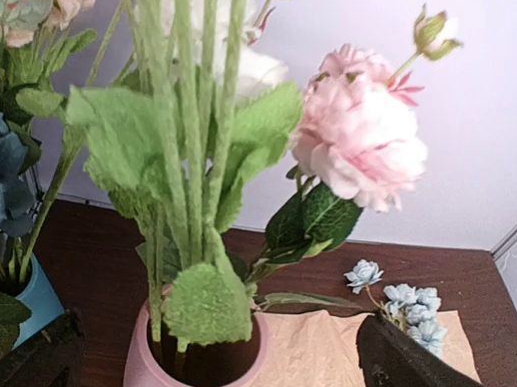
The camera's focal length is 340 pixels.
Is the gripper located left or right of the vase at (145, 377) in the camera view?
right
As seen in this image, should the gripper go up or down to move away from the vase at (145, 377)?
up
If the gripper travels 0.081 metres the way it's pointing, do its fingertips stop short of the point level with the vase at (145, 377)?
nope
